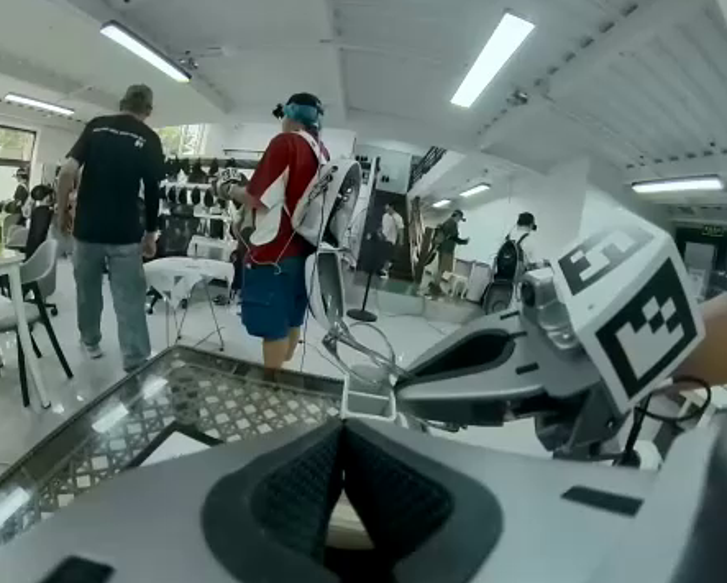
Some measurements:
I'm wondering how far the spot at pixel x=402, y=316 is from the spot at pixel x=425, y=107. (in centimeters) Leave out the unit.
289.3
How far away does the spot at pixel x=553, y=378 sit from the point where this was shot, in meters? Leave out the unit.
0.114
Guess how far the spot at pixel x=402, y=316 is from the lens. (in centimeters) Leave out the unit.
366.3
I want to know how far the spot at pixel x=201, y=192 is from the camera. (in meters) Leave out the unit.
2.891
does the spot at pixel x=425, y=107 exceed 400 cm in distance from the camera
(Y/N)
N.
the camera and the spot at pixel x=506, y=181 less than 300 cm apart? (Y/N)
N.
